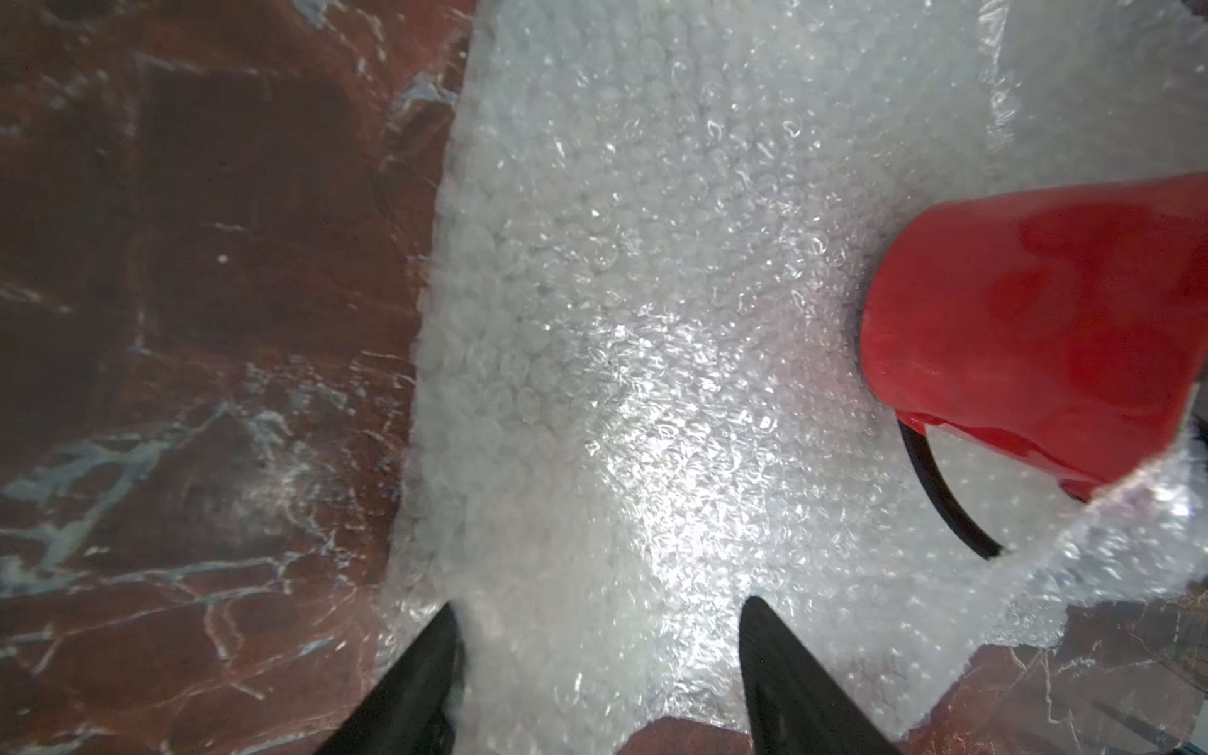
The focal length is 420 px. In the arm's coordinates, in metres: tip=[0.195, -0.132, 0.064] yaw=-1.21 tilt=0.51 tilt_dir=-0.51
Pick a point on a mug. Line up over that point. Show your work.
Mug: pixel (1046, 328)
Where the gripper would land: (543, 516)
Gap right in the picture ≈ 0.121 m
Gap up in the picture ≈ 0.059 m
Picture right, in the arm's axes = (cos(yaw), sin(yaw)) = (cos(-1.21), sin(-1.21)) = (0.353, -0.936)
Picture up, in the arm's axes = (-sin(yaw), cos(yaw)) = (0.936, 0.353)
Move = gap right × picture right + gap up × picture up = 0.121 × (0.353, -0.936) + 0.059 × (0.936, 0.353) = (0.098, -0.092) m
New position = tip + move = (0.195, -0.132) + (0.098, -0.092) = (0.293, -0.224) m
Length of the move = √(0.098² + (-0.092)²) = 0.134 m
Lined up to begin with (within 0.02 m)? 0.134 ≥ 0.02, so no
